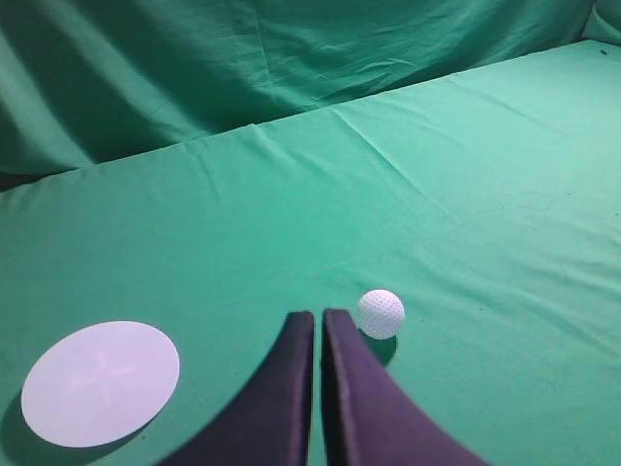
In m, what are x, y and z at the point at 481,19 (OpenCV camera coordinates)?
(0.300, -0.374, 0.868)

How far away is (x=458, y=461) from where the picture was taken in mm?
64

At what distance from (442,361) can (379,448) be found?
0.35 metres

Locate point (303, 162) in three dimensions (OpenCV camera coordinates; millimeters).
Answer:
(-10, -96, 677)

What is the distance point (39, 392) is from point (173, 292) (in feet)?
0.46

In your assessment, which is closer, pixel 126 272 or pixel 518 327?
pixel 518 327

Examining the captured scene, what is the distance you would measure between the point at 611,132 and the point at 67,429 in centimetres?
69.8

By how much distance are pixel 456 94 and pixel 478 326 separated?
0.50 meters

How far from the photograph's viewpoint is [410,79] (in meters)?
0.88

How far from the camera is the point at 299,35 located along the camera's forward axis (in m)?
0.78

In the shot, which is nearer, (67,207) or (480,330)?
(480,330)

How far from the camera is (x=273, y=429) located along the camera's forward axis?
72 millimetres

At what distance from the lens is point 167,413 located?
15.23 inches

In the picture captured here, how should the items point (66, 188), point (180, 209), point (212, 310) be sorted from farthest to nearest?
1. point (66, 188)
2. point (180, 209)
3. point (212, 310)

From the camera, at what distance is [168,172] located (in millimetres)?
692

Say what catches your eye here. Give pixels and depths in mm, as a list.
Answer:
- flat white round plate [99,383]: 408 mm
- ball [381,313]: 399 mm

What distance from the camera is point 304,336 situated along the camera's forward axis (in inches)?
4.00

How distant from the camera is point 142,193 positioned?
2.144 ft
